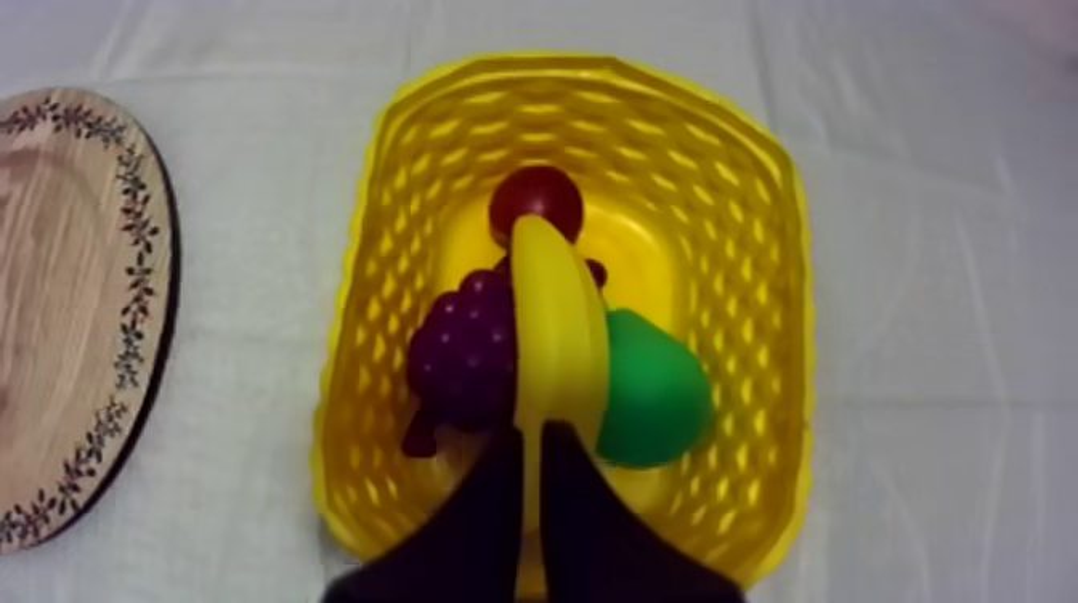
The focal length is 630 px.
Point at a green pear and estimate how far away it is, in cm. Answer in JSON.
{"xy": [650, 393], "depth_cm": 26.5}
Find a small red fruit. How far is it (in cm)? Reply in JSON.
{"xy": [538, 198], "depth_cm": 30.0}
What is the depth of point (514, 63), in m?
0.247
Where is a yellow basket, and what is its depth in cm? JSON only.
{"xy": [756, 241], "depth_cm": 28.2}
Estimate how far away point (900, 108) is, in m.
0.409
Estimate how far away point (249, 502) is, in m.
0.277
